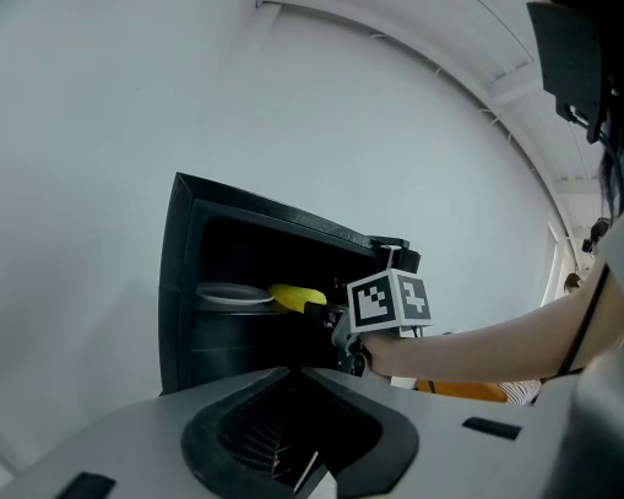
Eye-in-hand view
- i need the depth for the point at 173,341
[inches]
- About 5.8 in from the camera.
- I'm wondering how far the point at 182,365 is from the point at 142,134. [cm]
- About 65.8 cm apart.
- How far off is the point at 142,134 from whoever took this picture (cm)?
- Looks like 39.1 cm.
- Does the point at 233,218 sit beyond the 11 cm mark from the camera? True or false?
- True.
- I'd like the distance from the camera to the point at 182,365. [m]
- Around 0.152 m.
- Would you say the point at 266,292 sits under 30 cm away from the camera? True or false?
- False.
